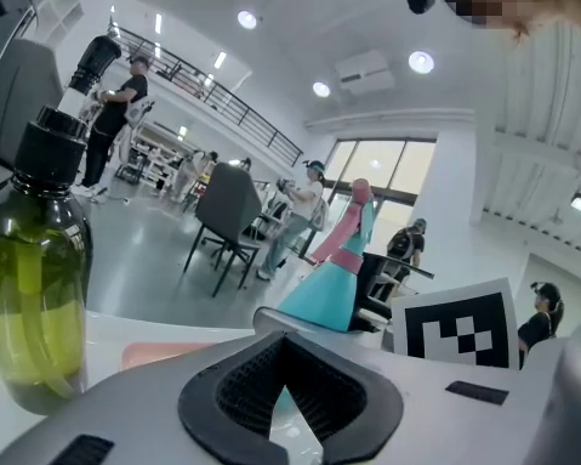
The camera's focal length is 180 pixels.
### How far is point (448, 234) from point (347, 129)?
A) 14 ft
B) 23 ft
A

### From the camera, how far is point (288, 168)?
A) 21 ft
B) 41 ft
A

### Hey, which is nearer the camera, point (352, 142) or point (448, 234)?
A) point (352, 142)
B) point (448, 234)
B

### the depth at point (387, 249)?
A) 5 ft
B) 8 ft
B

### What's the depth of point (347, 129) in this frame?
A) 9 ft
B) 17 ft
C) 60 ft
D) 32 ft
B

